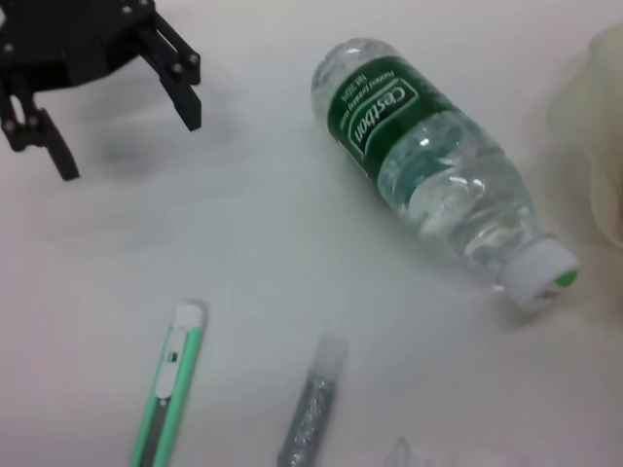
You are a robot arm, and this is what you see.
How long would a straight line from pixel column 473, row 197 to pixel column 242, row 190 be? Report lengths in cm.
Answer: 14.2 cm.
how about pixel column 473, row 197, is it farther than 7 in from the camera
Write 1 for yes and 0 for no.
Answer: 1
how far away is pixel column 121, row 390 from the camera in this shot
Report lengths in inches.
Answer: 11.2 in.
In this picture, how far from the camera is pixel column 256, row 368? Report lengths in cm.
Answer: 28.6 cm.
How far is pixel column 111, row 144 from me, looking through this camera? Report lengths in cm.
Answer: 38.8 cm.
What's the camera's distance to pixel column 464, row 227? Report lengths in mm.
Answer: 279 mm.
